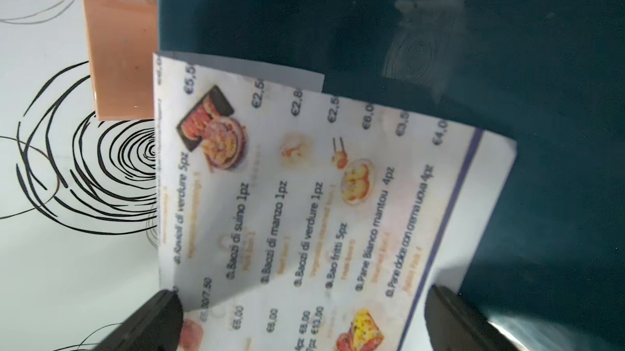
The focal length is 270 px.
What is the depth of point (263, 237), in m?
0.086
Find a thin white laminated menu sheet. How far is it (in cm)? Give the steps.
Position in the image: (328, 201)
Endpoints: (159, 219), (457, 286)
Size in pixels = √((457 - 159)² + (286 - 219)²) = 305 px
True size ≈ 9.9 cm
Depth = focal length × true size / size in pixels = 270 × 9.9 / 305 = 8.8 cm
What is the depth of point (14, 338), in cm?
47.7
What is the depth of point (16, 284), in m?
0.437
